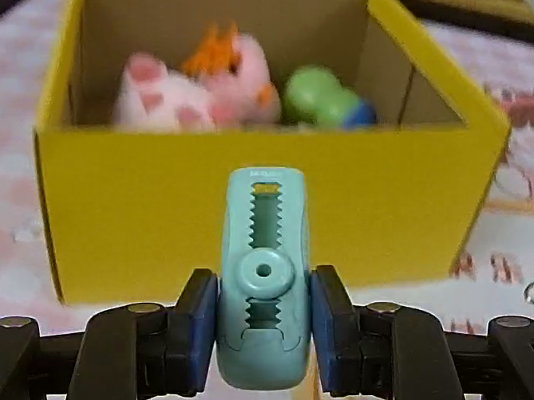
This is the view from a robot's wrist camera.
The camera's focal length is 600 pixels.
To get the green toy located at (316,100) onto the box located at (135,208), is the required image direction down or up?
[1] down [2] up
1
Suppose the fingers open to 0.009 meters. Is the mint green correction tape narrow enough to slip between them?
[1] Yes [2] No
2
to bring the green toy to the box located at (135,208), closer to camera or farther from camera?
[1] closer [2] farther
1
